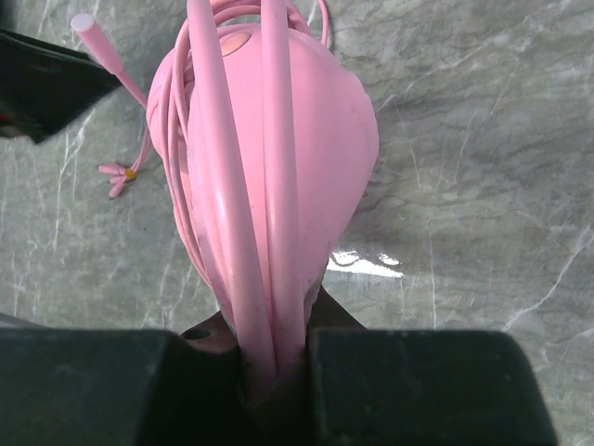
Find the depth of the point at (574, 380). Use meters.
0.231 m from the camera.
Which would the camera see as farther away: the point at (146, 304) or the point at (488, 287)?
The point at (146, 304), I'd say.
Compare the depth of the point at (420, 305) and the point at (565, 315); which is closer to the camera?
The point at (565, 315).
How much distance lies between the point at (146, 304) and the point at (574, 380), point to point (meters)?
Close to 0.398 m.
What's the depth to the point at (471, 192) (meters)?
The point at (471, 192) sits about 0.244 m away.
